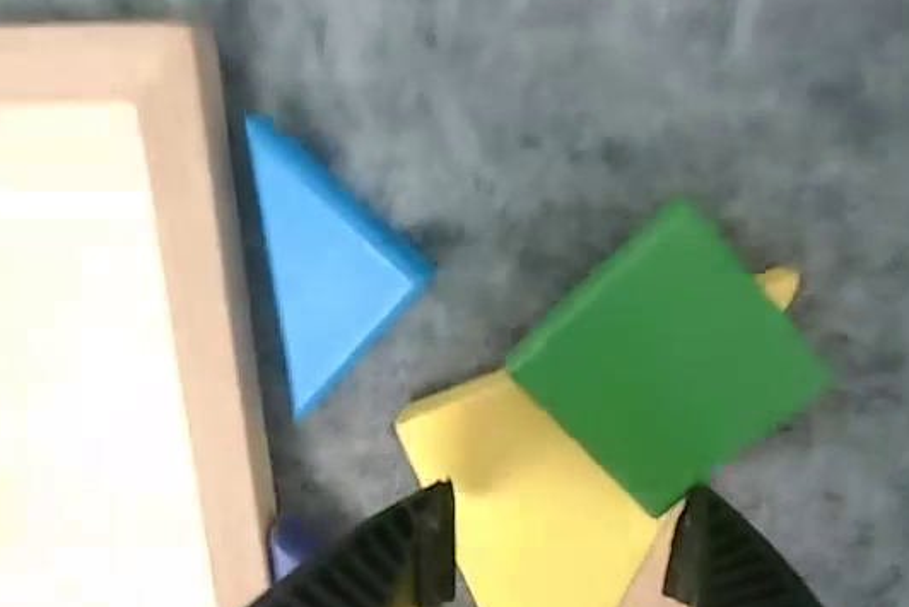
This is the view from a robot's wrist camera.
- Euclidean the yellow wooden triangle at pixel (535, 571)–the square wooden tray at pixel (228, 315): 67mm
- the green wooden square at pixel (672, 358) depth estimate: 113mm
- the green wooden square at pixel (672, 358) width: 34mm
